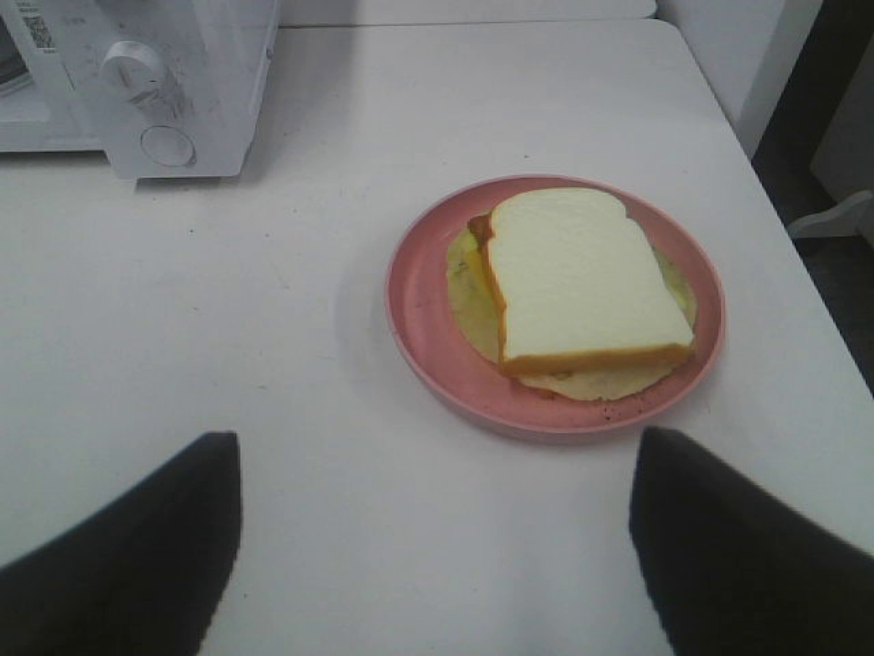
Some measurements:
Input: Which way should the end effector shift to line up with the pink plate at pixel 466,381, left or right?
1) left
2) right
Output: 2
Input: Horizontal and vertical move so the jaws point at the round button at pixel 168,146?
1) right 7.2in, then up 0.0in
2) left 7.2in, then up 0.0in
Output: 2
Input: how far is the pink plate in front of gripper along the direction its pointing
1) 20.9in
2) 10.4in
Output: 2
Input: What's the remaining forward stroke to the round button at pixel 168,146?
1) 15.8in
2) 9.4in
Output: 1
